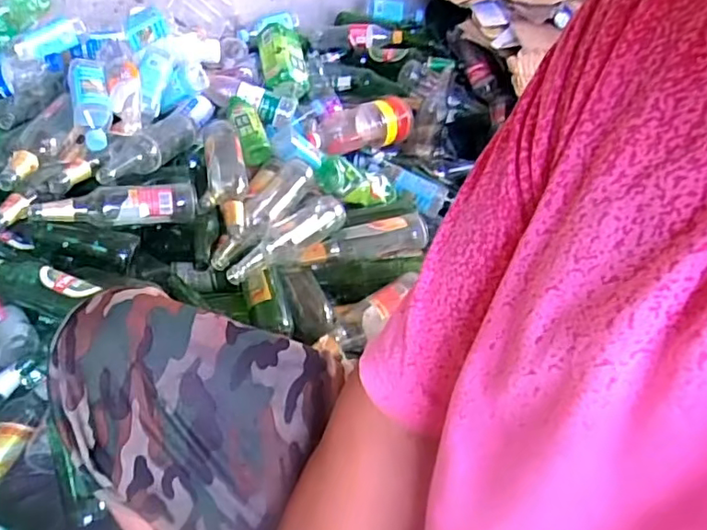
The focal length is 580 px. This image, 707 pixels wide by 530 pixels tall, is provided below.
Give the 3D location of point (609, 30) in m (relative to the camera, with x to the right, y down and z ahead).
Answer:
(0.101, -0.093, 0.240)

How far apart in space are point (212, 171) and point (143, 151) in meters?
0.135

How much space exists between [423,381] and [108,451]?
0.255 meters

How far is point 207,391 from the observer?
431 mm

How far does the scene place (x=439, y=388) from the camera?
35.0 centimetres

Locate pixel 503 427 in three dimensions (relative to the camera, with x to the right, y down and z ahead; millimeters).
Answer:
(62, 69, 259)

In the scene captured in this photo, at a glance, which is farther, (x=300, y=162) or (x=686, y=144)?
(x=300, y=162)

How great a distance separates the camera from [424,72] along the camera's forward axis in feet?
4.446

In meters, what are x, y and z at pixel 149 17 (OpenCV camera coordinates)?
(-0.400, -0.487, 1.079)

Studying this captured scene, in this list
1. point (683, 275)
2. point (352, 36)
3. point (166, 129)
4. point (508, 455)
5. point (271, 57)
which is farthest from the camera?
point (352, 36)

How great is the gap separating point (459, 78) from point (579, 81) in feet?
4.152

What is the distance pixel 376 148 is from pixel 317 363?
863mm

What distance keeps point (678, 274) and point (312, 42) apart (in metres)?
1.402

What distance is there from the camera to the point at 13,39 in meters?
0.992

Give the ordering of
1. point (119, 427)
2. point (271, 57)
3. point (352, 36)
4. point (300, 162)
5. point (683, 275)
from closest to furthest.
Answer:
point (683, 275)
point (119, 427)
point (300, 162)
point (271, 57)
point (352, 36)

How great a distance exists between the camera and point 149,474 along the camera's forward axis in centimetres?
42.9

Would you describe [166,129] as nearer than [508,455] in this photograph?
No

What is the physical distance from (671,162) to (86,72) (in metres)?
0.942

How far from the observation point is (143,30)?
1086 millimetres

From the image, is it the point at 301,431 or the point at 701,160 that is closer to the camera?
the point at 701,160

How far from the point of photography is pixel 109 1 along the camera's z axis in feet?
4.008

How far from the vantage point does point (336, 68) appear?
1369mm

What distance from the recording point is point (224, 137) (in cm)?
104.0
